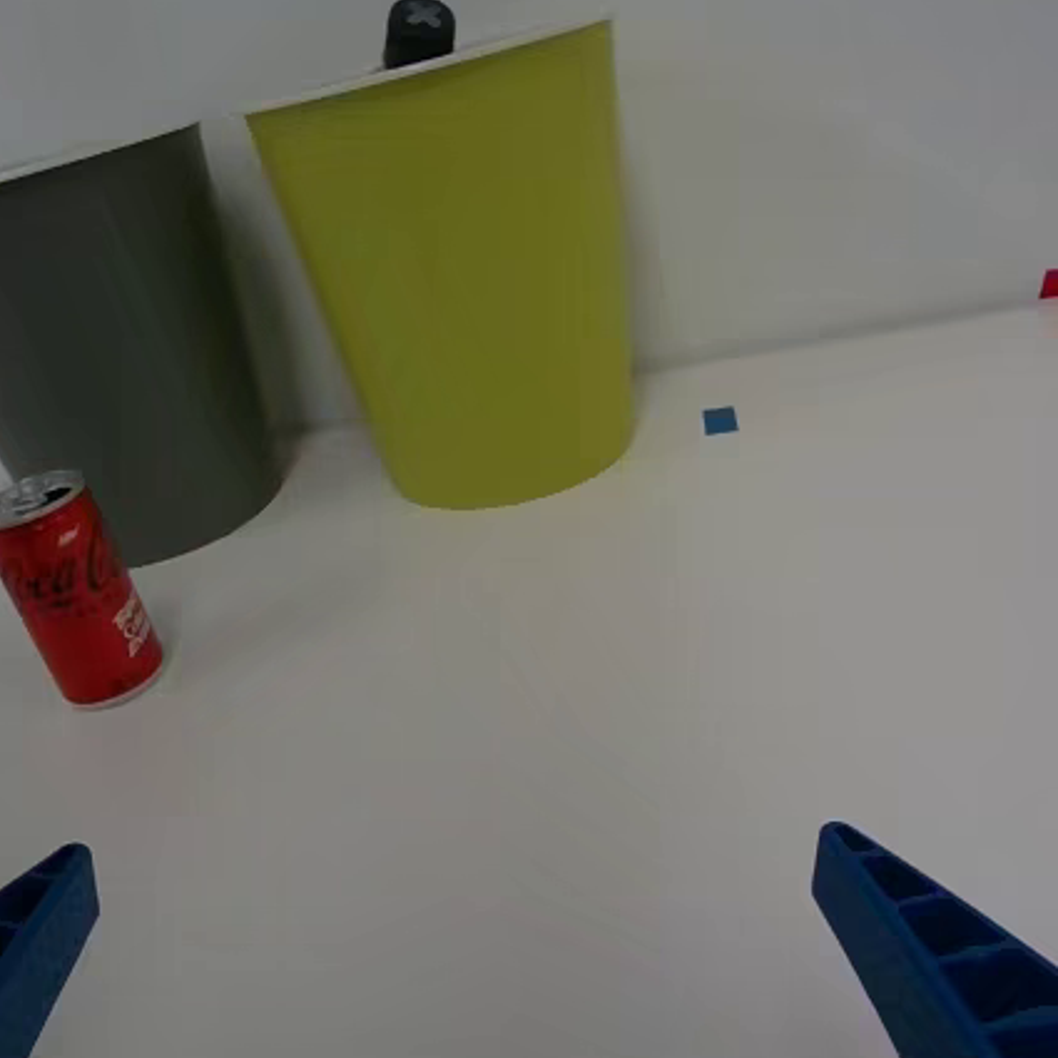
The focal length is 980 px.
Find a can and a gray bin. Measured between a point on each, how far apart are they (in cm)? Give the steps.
Can: at (73, 591), depth ≈ 43.8 cm
Gray bin: at (95, 347), depth ≈ 52.7 cm
Offset in the image plane ≈ 13.3 cm
Depth offset = 52.7 − 43.8 = 8.9 cm
Distance = √(offset in the image plane² + depth offset²) = √(13.3² + 8.9²) = 16.0 cm
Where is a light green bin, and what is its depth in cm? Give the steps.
Location: (469, 267)
Edges: (426, 62), (523, 502)
Apparent span = √((523 − 426)² + (502 − 62)²) = 451 px
Actual span ≈ 23.0 cm
Distance = focal length × actual span ÷ apparent span = 980 × 23.0 ÷ 451 = 50.0 cm
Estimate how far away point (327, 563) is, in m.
0.548
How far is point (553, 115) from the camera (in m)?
0.452
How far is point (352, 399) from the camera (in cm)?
72.1
